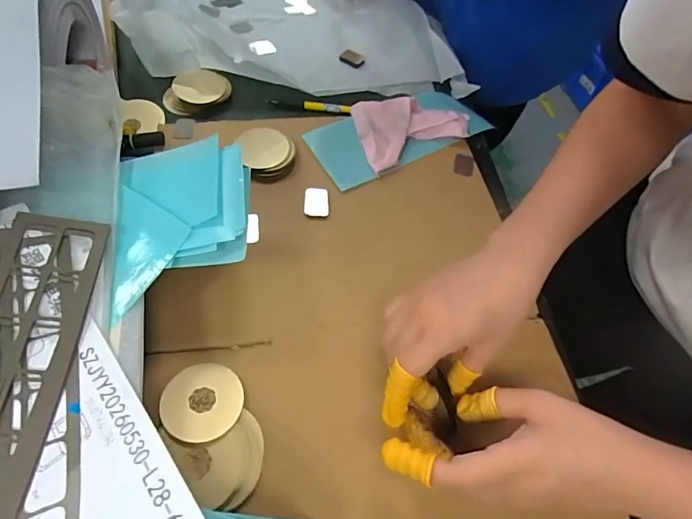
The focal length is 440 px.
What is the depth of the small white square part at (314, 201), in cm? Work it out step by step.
Edge pixels: (316, 187), (316, 218)
Real size ≈ 3.2 cm
Size in pixels = 218 - 187 = 31 px
Distance from the camera = focal length · real size / size in pixels = 440 · 3.2 / 31 = 45.4 cm
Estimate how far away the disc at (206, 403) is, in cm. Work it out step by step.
Edge pixels: (159, 403), (244, 403)
Real size ≈ 6.5 cm
Size in pixels = 244 - 159 = 85 px
Distance from the camera = focal length · real size / size in pixels = 440 · 6.5 / 85 = 33.6 cm
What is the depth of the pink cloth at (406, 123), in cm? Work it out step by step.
Edge pixels: (367, 160), (467, 116)
Real size ≈ 13.0 cm
Size in pixels = √((467 - 367)² + (160 - 116)²) = 109 px
Distance from the camera = focal length · real size / size in pixels = 440 · 13.0 / 109 = 52.5 cm
